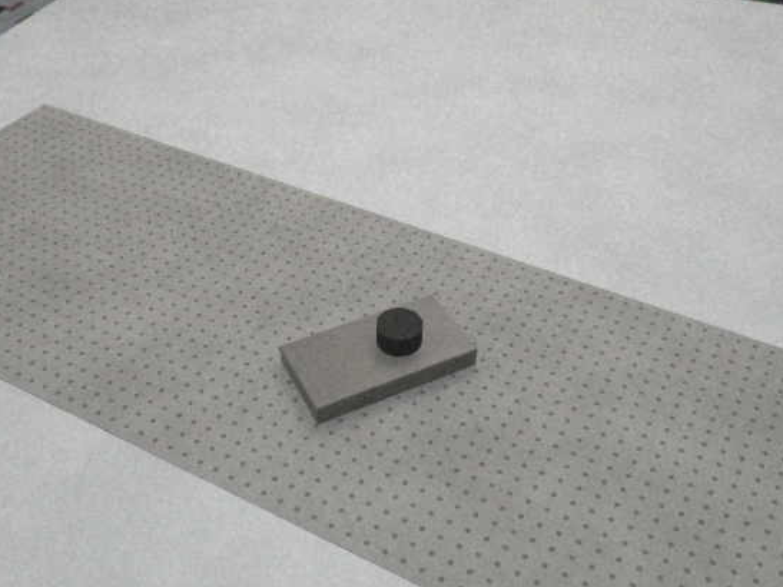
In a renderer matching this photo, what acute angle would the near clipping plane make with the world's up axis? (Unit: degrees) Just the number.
42
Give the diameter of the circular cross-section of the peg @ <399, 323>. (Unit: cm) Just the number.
2.4
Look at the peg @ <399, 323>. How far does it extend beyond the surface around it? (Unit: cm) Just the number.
1.2
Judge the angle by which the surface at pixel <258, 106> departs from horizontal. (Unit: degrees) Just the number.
0
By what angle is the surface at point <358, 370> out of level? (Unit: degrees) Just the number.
0
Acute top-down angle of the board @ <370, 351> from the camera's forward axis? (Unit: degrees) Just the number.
62
